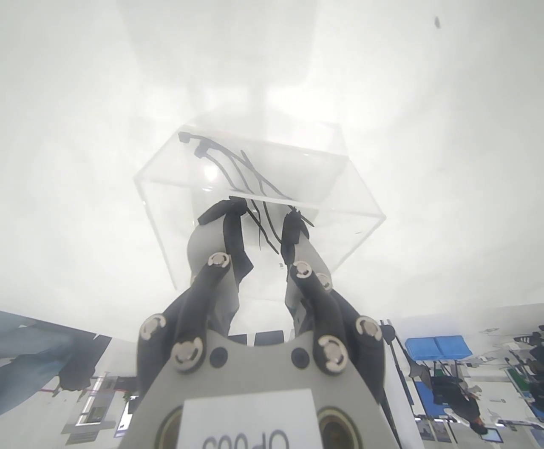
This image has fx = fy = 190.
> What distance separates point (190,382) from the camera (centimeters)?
approx. 5.5 centimeters
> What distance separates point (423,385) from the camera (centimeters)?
approx. 394.8 centimeters
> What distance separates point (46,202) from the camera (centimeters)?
approx. 13.6 centimeters
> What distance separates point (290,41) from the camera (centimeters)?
approx. 7.2 centimeters
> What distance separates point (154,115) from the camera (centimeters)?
approx. 9.3 centimeters
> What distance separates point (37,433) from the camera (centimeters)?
approx. 341.8 centimeters
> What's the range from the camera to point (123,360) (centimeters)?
approx. 370.3 centimeters
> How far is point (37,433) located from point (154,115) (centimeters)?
approx. 647.9 centimeters
